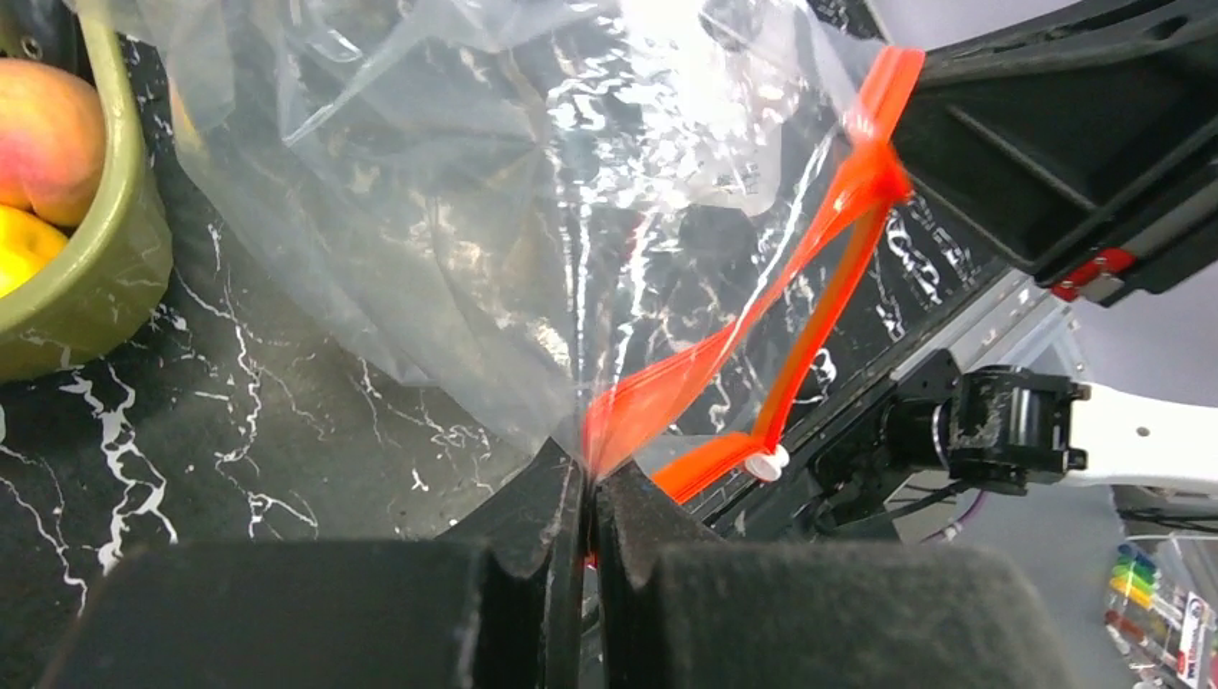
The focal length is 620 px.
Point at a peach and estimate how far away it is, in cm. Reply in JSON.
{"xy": [52, 121], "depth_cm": 26.2}
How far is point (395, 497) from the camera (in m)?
0.383
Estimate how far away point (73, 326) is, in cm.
25.1
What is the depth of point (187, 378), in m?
0.348
